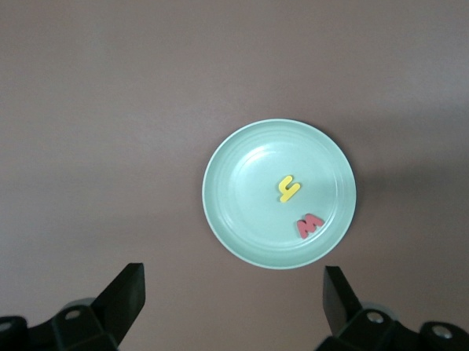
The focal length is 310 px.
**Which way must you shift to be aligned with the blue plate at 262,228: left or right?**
right

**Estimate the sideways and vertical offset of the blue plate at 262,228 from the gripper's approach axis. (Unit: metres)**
0.022 m right and 0.048 m down

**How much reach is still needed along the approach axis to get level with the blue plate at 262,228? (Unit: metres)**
0.255 m

